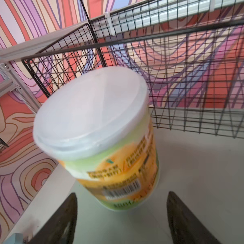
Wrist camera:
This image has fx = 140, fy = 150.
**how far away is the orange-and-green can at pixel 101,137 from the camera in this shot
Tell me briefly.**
Depth: 6.0 centimeters.

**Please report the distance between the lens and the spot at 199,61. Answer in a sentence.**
The camera is 26.4 centimeters from the spot at 199,61.

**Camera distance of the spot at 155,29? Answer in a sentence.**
The depth is 25.3 centimeters.

